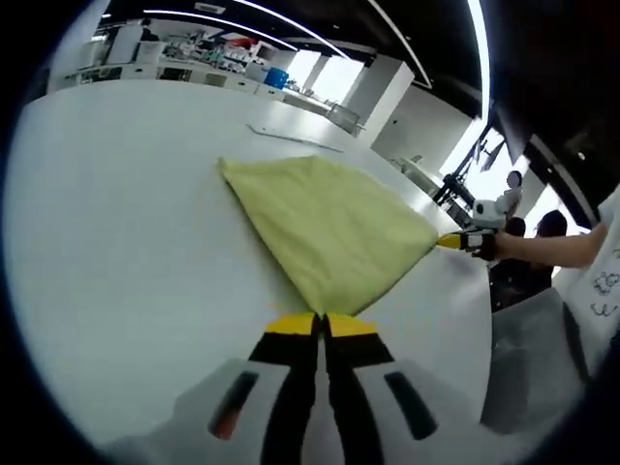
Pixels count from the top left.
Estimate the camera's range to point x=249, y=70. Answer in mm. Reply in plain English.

The distance from the camera to point x=249, y=70 is 2143 mm.

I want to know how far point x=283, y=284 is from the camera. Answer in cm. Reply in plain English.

The distance from the camera to point x=283, y=284 is 14.3 cm.

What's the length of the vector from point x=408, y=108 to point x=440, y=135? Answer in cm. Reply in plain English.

In the real scene, point x=408, y=108 and point x=440, y=135 are separated by 110.4 cm, point to point.

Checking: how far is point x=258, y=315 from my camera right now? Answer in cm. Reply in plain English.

The distance from the camera to point x=258, y=315 is 11.5 cm.

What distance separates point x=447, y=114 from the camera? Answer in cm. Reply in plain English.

The depth of point x=447, y=114 is 375.6 cm.

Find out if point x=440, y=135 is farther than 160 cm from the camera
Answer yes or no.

yes

